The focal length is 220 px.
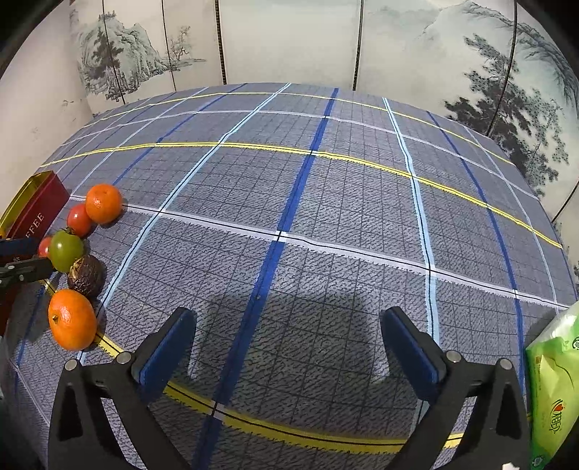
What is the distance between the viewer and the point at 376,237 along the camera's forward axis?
14.4cm

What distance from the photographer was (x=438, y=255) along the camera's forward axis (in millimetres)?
134

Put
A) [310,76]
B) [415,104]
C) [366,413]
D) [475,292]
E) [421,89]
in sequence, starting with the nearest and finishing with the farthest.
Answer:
[366,413], [475,292], [421,89], [415,104], [310,76]

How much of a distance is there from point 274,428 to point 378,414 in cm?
5.1

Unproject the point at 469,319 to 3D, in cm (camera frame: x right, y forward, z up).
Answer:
(12.0, 10.4, -4.9)

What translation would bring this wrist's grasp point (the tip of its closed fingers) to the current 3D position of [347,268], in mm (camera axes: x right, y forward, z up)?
(35, 0, 23)

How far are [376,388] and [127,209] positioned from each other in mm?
232

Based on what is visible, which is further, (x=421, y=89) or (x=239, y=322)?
(x=421, y=89)

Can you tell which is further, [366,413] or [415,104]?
[415,104]

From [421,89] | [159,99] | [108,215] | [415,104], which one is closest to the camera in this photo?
[108,215]

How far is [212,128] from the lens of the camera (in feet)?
0.82

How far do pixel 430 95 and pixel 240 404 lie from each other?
0.83m

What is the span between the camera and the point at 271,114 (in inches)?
10.69

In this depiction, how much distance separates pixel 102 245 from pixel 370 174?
0.807 feet

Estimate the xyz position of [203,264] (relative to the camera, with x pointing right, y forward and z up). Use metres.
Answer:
(-0.052, 0.132, -0.012)

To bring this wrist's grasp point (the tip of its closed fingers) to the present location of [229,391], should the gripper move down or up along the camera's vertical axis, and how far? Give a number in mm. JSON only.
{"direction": "down", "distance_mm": 35}

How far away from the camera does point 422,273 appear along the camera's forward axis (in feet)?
0.41

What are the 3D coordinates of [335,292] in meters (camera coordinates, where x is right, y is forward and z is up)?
(0.027, 0.121, -0.027)

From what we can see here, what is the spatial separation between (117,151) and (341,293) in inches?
14.31

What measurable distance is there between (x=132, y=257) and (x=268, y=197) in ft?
0.37

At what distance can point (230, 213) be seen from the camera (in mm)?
157

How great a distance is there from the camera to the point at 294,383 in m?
0.09

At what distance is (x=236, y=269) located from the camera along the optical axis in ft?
0.43

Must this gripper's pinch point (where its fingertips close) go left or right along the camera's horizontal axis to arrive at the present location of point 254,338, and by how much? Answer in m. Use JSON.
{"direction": "left", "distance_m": 0.018}

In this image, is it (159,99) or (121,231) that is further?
(159,99)

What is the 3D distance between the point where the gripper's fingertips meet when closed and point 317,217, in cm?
6.4

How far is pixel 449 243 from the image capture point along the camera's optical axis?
14.0cm
